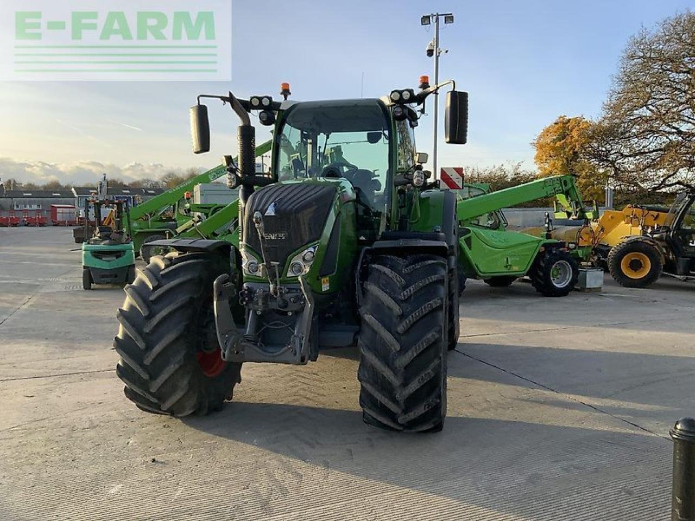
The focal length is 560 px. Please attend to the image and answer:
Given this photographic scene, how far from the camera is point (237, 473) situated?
3426 mm

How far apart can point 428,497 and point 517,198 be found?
9.07m

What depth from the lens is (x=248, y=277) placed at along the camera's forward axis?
4051 millimetres

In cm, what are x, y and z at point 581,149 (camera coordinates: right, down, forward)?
(1072, -509, 2556)

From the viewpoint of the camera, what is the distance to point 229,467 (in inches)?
138

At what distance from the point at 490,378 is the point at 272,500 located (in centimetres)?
294

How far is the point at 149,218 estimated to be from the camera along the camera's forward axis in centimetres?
1770

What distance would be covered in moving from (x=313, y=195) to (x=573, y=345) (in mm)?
4332

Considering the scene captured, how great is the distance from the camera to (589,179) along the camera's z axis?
83.7ft

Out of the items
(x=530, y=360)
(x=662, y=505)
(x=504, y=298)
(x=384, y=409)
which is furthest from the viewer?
(x=504, y=298)

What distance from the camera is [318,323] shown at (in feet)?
14.1

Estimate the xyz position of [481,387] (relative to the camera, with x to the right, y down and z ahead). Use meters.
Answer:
(1.23, 1.17, 5.13)

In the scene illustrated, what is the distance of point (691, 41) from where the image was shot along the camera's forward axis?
22375 millimetres

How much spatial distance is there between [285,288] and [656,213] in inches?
470

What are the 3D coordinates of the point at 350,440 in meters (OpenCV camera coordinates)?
(0.02, 1.26, 3.89)

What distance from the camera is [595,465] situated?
3.58 m

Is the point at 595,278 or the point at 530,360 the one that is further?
the point at 595,278

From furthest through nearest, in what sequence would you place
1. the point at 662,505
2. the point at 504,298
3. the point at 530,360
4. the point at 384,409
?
1. the point at 504,298
2. the point at 530,360
3. the point at 384,409
4. the point at 662,505

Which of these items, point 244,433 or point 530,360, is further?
point 530,360

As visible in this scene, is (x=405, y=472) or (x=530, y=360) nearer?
(x=405, y=472)

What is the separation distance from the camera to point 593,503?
3.13 metres

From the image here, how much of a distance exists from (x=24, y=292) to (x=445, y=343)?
10.1 meters

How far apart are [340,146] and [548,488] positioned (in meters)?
3.30
